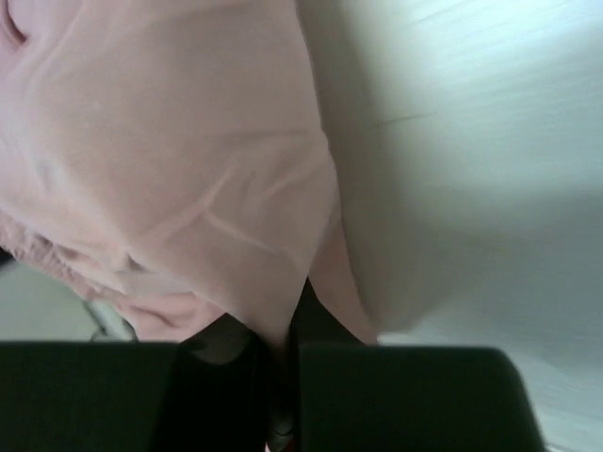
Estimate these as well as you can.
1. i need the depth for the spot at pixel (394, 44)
approximately 109 mm
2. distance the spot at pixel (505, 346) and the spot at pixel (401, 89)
approximately 108 mm
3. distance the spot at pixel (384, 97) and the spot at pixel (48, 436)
approximately 119 mm
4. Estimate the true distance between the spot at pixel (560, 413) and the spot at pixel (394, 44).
approximately 155 mm
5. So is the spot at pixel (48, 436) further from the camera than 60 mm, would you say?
no
